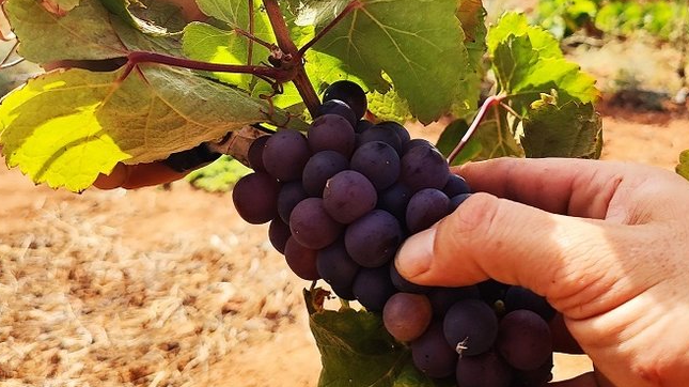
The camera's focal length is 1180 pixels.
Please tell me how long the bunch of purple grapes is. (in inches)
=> ~5.8 in
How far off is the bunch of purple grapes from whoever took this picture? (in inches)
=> ~18.8 in
